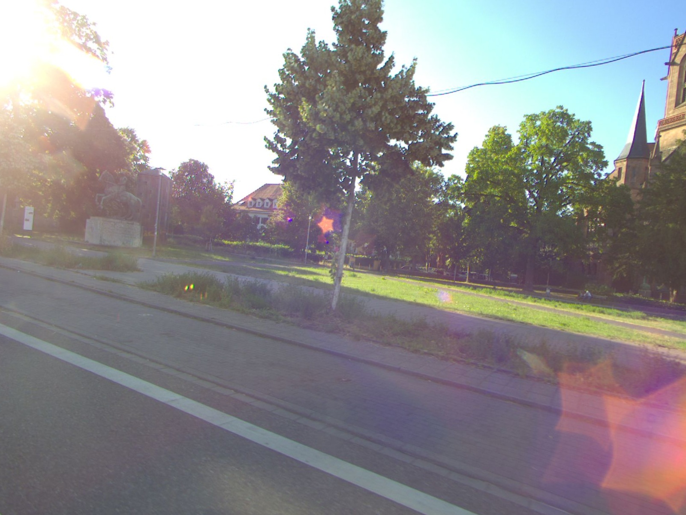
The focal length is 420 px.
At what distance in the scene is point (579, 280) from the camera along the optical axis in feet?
213

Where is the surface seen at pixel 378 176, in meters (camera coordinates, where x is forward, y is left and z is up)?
(8.92, -0.76, 1.64)

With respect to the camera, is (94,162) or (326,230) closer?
(94,162)

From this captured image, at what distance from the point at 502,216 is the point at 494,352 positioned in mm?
32769

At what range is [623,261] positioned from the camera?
35.9 meters

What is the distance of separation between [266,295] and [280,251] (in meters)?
53.5

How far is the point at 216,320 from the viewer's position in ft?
26.6

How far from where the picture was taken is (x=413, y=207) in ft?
149

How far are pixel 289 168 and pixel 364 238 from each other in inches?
1396

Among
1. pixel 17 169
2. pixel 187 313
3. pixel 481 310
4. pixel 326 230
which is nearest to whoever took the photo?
pixel 187 313

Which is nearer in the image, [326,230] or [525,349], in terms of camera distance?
[525,349]

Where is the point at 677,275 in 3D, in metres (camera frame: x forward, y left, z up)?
(30.38, -25.06, -1.30)

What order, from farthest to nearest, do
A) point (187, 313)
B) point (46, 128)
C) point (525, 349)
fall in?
1. point (46, 128)
2. point (187, 313)
3. point (525, 349)

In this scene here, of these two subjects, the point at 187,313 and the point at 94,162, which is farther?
the point at 94,162

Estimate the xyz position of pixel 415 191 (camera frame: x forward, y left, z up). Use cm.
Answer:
(4651, -801, 704)

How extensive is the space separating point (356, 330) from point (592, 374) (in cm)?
393

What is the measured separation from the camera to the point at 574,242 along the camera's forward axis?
118 feet

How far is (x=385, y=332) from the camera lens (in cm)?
832

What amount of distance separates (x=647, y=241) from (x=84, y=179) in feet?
147

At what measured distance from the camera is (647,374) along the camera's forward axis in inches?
246

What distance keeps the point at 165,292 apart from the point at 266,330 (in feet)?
13.9

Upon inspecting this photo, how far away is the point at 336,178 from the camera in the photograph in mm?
8787

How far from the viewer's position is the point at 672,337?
12.6 meters
